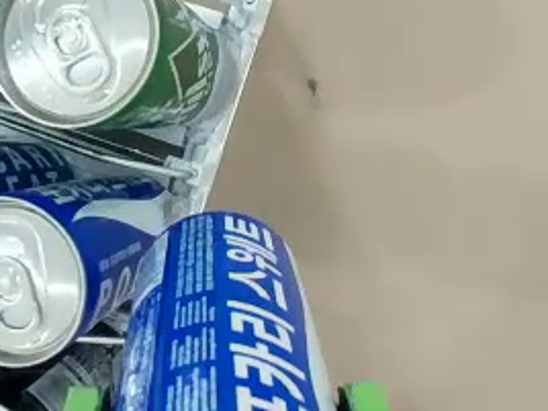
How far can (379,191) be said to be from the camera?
0.336m

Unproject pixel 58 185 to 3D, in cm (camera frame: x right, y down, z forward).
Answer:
(-8.2, -0.8, 27.1)

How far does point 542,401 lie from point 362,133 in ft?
0.523

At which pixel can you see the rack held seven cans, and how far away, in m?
(7, 277), 0.207 m

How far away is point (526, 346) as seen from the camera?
0.338m

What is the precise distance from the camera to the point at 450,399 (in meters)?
0.344

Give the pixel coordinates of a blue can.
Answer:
(225, 383)

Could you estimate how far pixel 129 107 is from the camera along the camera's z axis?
20.4 cm

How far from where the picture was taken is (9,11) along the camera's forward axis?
0.655ft

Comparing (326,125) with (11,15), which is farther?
(326,125)

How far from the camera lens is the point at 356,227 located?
339 millimetres

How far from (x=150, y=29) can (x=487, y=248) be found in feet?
0.669

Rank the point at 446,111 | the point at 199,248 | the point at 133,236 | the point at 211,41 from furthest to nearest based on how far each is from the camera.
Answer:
the point at 446,111, the point at 211,41, the point at 133,236, the point at 199,248

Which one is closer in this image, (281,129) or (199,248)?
(199,248)

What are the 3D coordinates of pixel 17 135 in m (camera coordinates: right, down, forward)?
(-0.126, -0.034, 0.346)

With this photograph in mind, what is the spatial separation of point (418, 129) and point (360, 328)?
9.7 centimetres

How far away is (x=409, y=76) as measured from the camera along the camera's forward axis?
0.330m

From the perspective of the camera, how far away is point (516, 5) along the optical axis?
321 millimetres
